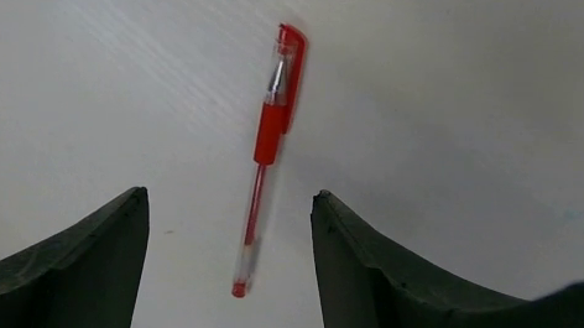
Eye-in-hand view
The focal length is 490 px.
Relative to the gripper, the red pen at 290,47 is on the right.
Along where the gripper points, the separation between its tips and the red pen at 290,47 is 3.3 inches.
